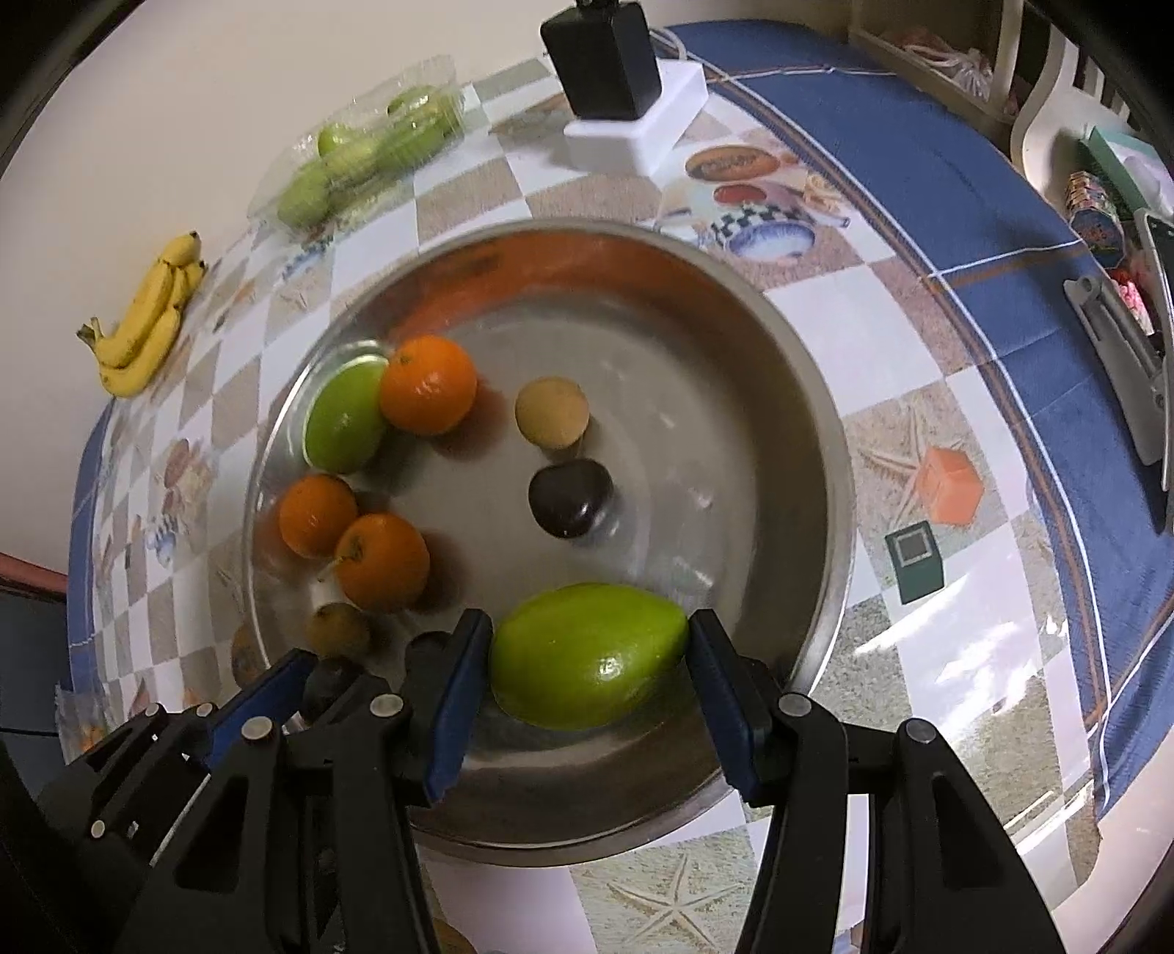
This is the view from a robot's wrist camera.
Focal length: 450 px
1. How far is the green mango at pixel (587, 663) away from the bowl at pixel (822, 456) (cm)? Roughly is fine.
Best guess: 8 centimeters.
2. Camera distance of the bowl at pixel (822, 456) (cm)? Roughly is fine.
Approximately 11 centimeters.
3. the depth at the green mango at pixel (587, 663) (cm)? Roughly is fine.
Looks like 10 centimeters.
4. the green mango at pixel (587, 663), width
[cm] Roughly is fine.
I'd say 5 centimeters.
